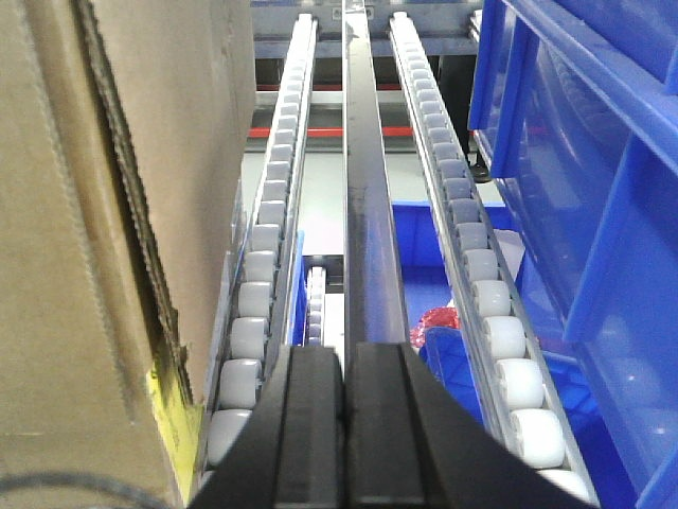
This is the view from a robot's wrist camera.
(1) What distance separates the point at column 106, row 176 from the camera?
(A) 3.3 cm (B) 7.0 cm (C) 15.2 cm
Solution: (C) 15.2 cm
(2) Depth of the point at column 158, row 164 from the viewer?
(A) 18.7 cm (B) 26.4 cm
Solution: (A) 18.7 cm
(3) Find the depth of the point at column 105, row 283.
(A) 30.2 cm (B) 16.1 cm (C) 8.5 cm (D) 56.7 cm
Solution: (B) 16.1 cm
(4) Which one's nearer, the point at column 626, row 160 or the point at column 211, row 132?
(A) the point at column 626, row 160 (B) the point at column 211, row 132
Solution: (A) the point at column 626, row 160
